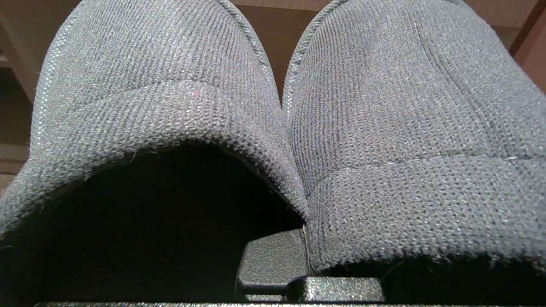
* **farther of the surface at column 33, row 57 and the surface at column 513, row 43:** the surface at column 33, row 57
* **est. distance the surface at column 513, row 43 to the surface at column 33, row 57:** 1.154 m
